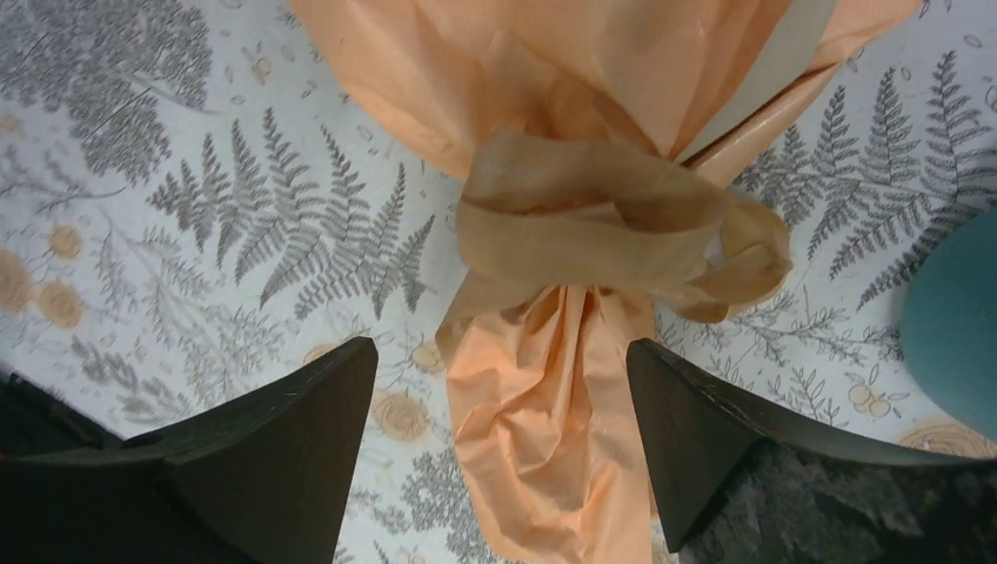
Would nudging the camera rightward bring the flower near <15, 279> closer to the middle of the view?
no
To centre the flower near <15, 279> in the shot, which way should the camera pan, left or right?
left
